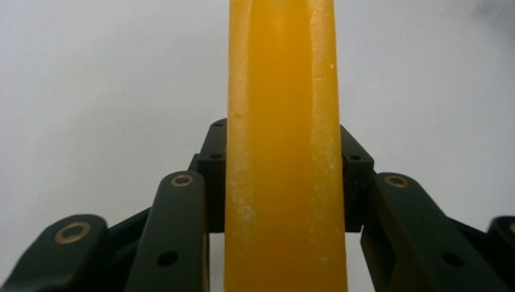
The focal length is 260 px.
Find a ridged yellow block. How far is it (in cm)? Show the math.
Pixel: (284, 229)
Opposite edges: (227, 146), (339, 146)
Span in pixels = 339 - 227 = 112 px
True span: about 3.2 cm
Distance from the camera = focal length * true span / span in pixels = 260 * 3.2 / 112 = 7.4 cm
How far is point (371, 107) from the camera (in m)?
0.203
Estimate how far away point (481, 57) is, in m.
0.233
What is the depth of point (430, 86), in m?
0.217
